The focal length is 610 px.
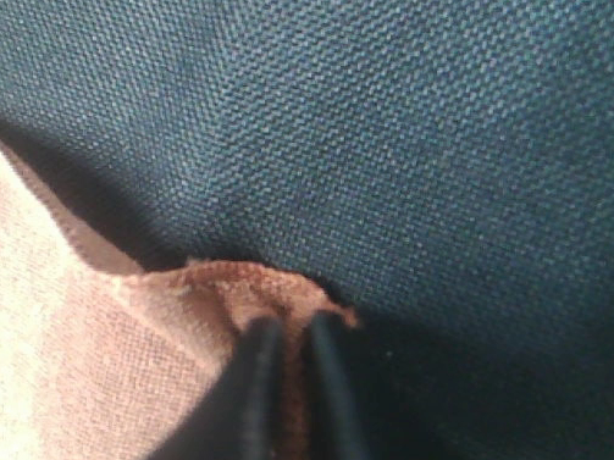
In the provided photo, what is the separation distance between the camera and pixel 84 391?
126mm

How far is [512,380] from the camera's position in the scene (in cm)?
10.4

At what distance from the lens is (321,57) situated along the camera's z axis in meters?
0.108

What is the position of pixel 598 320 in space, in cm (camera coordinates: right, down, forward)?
(4.6, 1.4, 9.8)

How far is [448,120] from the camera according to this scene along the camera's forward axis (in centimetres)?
10.2

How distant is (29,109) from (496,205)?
9.9cm

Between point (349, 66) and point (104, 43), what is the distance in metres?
0.053

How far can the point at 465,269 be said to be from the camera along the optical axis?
0.104 metres

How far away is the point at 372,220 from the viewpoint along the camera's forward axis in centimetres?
10.9

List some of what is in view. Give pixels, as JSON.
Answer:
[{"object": "towel", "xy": [23, 360]}]

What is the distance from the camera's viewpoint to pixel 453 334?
0.106 meters

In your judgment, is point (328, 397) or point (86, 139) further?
point (86, 139)

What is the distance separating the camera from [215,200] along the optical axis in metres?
0.116

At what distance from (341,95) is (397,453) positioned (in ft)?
0.200

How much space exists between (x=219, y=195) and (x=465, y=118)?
0.154 ft

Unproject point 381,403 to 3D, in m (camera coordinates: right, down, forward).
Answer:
(0.010, 0.024, 0.086)
